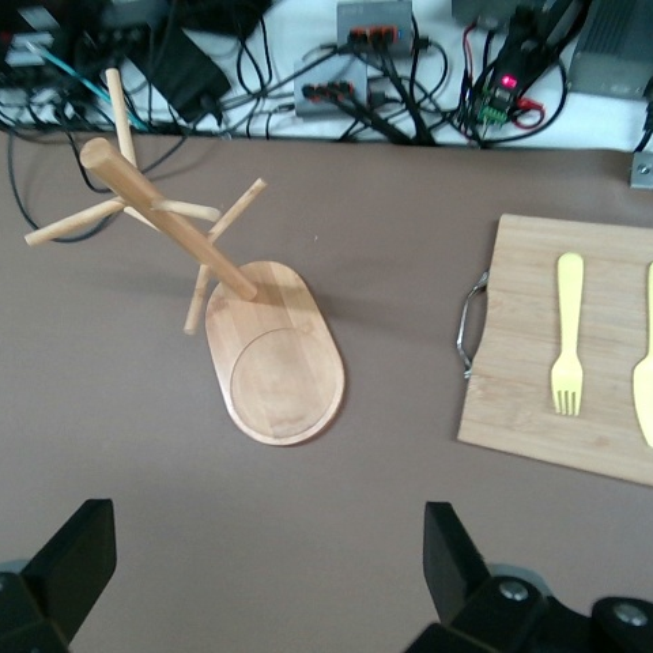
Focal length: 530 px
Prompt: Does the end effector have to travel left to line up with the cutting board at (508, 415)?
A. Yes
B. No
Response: B. No

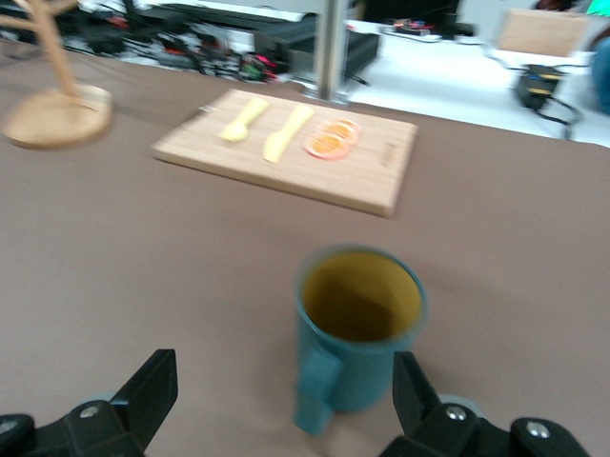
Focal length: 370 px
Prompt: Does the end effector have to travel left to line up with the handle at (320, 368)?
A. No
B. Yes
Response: A. No

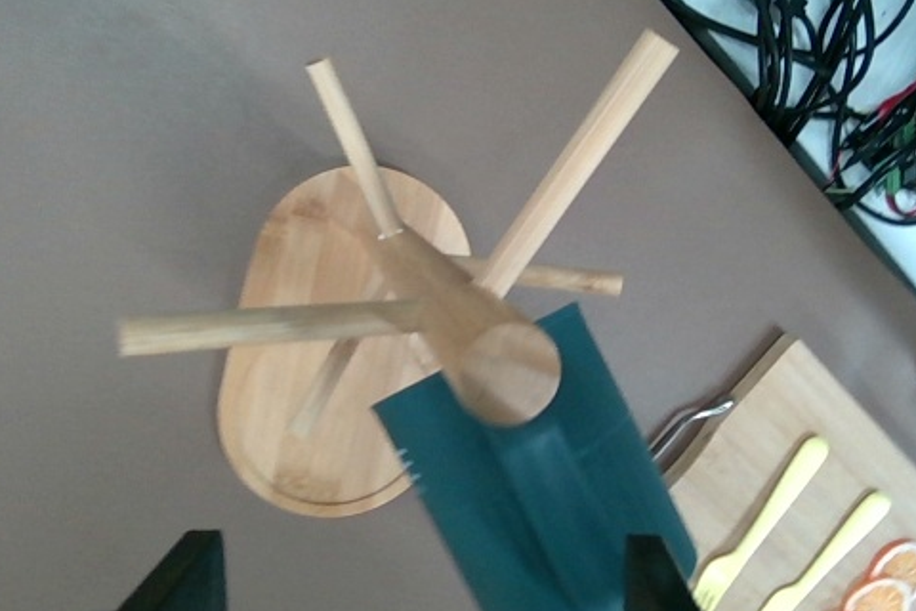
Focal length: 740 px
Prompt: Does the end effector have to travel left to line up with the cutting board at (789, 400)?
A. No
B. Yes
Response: A. No

